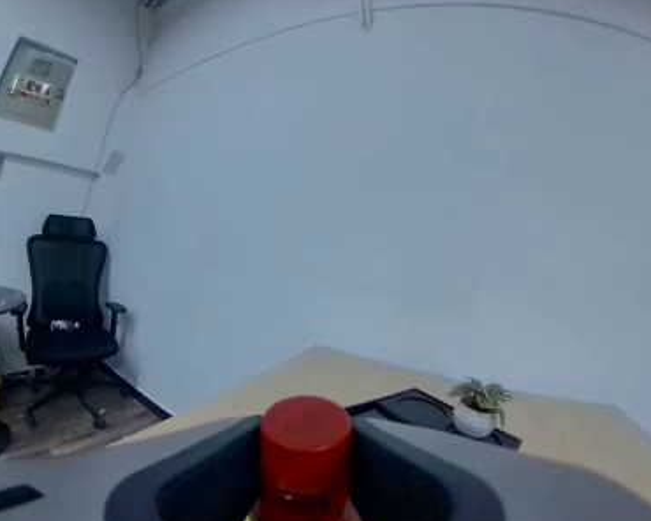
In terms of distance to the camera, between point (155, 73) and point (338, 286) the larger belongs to point (155, 73).
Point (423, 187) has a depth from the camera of 84.3 cm.
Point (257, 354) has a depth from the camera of 102.4 cm.
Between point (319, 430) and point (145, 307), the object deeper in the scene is point (145, 307).
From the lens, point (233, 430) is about 7.9 cm away.
